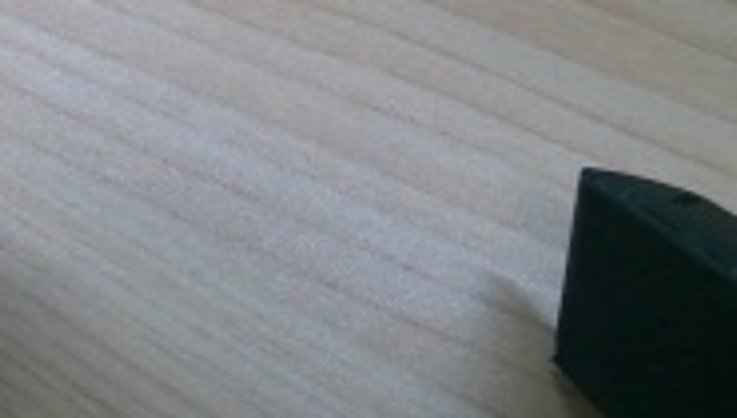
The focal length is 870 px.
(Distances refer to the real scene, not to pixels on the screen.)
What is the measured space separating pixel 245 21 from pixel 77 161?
3.3cm

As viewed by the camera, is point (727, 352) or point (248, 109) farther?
point (248, 109)

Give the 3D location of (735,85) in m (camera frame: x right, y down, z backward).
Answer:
(0.051, -0.018, -0.136)

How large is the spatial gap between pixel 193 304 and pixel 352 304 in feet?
0.064

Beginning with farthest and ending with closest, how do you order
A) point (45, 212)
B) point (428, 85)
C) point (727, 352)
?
point (428, 85) > point (45, 212) > point (727, 352)

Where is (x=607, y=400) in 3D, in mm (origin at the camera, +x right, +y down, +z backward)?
(23, 19, -93)

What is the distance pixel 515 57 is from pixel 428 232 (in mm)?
32

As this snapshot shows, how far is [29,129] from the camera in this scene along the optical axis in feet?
0.361

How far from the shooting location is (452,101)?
4.94 inches

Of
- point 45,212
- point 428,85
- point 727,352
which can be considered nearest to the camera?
point 727,352

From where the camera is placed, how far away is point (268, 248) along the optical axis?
0.110 metres

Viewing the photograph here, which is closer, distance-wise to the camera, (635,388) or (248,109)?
(635,388)

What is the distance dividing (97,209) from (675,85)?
0.273 feet

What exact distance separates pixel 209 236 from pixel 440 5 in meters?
0.052

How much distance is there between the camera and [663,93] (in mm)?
133

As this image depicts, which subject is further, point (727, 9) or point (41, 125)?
point (727, 9)

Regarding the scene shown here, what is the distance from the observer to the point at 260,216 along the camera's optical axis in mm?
112

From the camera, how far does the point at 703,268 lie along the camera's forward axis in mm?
76

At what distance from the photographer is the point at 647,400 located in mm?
84

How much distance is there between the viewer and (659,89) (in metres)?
0.133

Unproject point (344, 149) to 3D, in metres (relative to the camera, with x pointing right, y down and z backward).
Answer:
(-0.004, -0.008, -0.119)

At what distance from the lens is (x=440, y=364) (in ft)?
0.354
